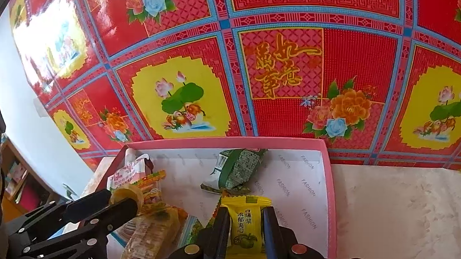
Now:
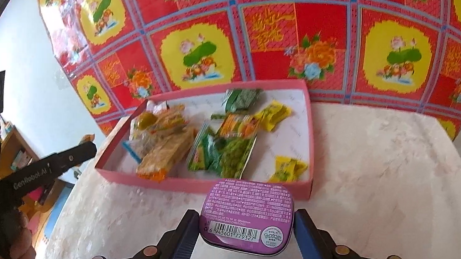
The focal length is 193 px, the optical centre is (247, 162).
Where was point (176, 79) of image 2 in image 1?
[156, 127]
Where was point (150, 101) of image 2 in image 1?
[130, 150]
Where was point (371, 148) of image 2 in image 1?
[397, 239]
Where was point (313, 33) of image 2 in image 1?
[345, 78]
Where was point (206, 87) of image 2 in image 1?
[195, 139]
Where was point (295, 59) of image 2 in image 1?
[316, 112]
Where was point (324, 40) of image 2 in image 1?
[359, 89]
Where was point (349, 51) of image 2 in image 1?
[388, 104]
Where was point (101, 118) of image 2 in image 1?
[83, 153]
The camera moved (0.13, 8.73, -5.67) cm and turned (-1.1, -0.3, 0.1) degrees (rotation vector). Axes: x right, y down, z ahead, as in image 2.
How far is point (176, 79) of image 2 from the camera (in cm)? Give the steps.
Same point in image 1: (156, 127)
Lens distortion: too large to triangulate
Depth by eye ~ 28.3 cm
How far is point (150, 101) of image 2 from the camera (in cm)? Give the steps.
Same point in image 1: (130, 150)
Lens distortion: too large to triangulate
Depth by eye ~ 30.3 cm
